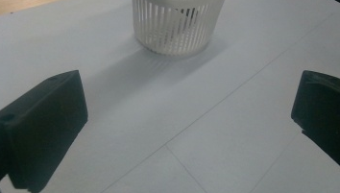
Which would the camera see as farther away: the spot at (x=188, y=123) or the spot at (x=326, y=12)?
The spot at (x=326, y=12).
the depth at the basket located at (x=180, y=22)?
Approximately 249 mm.
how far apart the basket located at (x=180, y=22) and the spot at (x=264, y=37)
Approximately 190 mm.
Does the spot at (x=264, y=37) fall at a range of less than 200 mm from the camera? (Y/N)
N.
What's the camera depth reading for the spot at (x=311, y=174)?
Approximately 224 mm.
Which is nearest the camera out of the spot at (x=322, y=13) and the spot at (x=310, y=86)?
The spot at (x=310, y=86).
